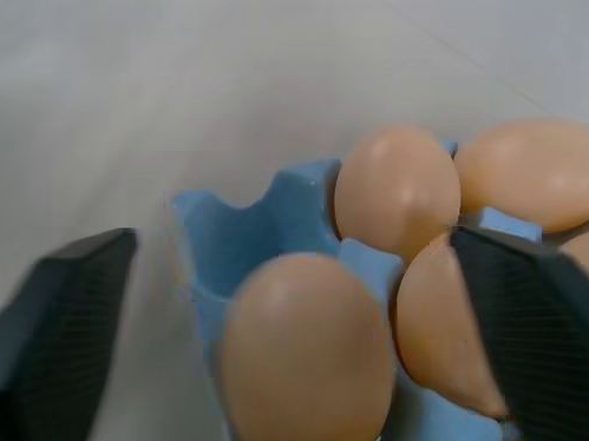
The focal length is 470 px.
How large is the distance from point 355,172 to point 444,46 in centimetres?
16.3

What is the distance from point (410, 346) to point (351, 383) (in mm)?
27

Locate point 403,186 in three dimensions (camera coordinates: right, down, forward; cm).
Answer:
(3.0, -1.0, 13.3)

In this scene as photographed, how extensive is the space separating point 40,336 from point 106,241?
2.8 centimetres

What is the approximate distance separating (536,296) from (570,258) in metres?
0.010

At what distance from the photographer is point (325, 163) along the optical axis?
0.156m

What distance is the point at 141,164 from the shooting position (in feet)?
0.639

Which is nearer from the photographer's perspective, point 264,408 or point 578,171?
point 264,408

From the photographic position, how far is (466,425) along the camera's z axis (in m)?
0.104

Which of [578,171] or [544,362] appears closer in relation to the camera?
[544,362]

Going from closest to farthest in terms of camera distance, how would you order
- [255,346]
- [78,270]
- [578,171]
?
[78,270] → [255,346] → [578,171]

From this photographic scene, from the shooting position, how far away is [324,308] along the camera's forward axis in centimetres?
9.9

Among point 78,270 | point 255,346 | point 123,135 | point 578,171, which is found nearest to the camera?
point 78,270

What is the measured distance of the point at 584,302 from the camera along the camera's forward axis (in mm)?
67

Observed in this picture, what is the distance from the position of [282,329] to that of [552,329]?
49mm

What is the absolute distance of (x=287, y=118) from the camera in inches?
8.54

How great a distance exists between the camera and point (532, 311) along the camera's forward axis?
75 millimetres

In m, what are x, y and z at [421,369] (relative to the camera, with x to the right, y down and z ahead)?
(0.031, 0.036, 0.115)

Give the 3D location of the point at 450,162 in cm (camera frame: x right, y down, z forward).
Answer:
(4.7, -1.8, 14.3)

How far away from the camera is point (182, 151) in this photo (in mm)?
201

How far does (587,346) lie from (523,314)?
0.013 meters

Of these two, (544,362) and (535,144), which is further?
(535,144)

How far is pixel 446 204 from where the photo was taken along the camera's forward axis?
5.36 inches
